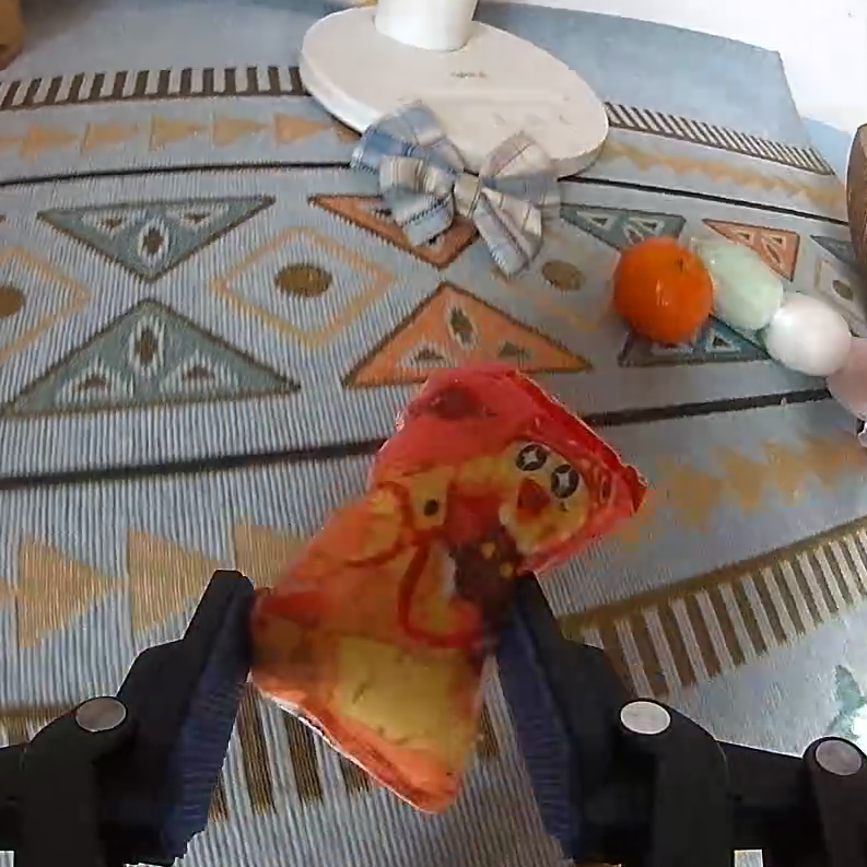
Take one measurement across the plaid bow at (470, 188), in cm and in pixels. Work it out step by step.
Actual span ≈ 7.9 cm
Edge pixels: (354, 148), (548, 216)
Span in pixels = √((548 − 354)² + (216 − 148)²) = 206 px
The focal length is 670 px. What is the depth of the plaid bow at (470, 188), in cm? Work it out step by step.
Depth = focal length × actual span ÷ span in pixels = 670 × 7.9 ÷ 206 = 25.7 cm
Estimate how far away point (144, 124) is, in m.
0.249
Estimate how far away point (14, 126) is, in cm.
23.5
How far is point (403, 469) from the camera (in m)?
0.122
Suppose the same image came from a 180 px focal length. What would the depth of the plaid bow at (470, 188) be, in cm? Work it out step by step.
Depth = focal length × actual span ÷ span in pixels = 180 × 7.9 ÷ 206 = 6.9 cm
